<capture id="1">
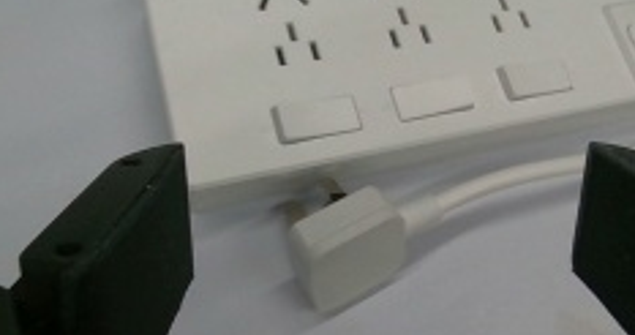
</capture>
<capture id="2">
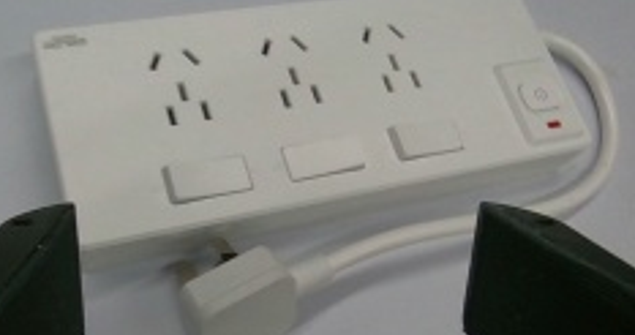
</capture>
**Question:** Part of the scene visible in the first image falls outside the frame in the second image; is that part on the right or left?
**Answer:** left

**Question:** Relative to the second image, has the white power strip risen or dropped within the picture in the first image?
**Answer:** risen

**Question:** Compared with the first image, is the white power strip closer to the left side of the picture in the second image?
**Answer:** yes

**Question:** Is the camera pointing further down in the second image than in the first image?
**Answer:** no

